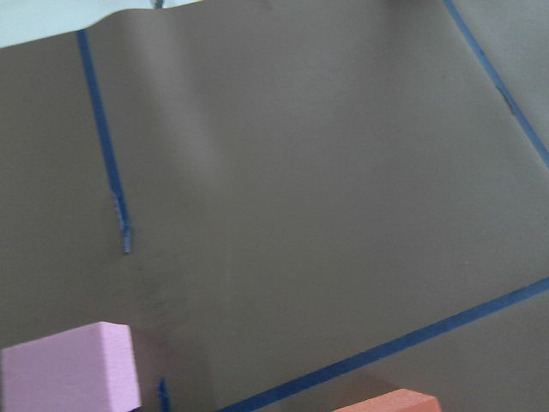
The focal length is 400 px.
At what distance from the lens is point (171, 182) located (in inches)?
13.68

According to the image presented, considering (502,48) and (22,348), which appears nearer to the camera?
(22,348)

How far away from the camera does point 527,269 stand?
1.118ft

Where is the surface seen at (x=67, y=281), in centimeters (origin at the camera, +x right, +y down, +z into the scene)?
(-16.4, 5.8, 31.4)

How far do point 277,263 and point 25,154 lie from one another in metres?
0.240

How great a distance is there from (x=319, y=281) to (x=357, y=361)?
0.219ft

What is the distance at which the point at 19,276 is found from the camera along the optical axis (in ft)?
1.027

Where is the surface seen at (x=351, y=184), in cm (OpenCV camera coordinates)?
(6.9, -2.0, 35.8)

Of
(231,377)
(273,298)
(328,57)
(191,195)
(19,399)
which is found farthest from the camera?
(328,57)

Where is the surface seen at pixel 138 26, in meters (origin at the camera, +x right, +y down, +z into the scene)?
(-0.138, -0.184, 0.403)

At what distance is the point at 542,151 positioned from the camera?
38.2cm

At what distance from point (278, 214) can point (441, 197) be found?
0.149m

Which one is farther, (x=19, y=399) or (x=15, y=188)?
(x=15, y=188)

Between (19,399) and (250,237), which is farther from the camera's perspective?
(250,237)

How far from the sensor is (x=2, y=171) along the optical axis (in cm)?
34.2

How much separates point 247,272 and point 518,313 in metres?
0.226

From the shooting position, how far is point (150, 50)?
0.394 metres

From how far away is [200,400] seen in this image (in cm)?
29.2

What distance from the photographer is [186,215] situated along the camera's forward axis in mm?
338

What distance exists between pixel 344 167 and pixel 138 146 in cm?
18.7

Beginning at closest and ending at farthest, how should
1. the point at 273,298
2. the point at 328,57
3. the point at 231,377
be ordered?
the point at 231,377, the point at 273,298, the point at 328,57

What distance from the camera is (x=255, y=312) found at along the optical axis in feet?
1.035

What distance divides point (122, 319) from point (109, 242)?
6.4 centimetres
